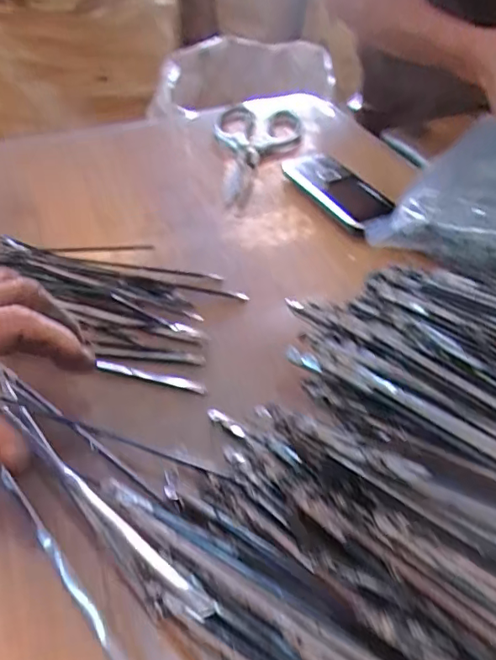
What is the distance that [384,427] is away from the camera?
0.236 metres

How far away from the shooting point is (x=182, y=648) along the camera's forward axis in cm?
21.9

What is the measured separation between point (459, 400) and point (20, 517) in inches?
8.69

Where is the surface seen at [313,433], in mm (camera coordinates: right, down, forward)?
(30, 48, 238)

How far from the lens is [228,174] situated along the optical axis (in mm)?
507

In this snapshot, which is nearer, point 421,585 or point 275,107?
point 421,585

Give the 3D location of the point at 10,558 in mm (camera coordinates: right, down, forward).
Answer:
(-114, 110, 248)

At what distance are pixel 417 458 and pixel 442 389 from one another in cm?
3.5

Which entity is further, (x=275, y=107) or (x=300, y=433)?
(x=275, y=107)

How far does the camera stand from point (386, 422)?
23.6 centimetres

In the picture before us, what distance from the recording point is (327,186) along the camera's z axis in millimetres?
482

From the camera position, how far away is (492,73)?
562 mm

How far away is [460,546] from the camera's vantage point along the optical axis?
8.35 inches

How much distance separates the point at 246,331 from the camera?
1.144ft

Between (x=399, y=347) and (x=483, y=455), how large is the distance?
0.061 meters

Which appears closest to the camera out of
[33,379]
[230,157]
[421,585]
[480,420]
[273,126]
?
[421,585]

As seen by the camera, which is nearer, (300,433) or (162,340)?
(300,433)

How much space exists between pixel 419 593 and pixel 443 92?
72.2 cm

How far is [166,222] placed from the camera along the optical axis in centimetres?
44.1

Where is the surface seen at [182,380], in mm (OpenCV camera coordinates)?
(-41, 32, 322)

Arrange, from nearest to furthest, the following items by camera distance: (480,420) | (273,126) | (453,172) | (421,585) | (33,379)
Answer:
(421,585) → (480,420) → (33,379) → (453,172) → (273,126)

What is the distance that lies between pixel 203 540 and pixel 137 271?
0.215 meters
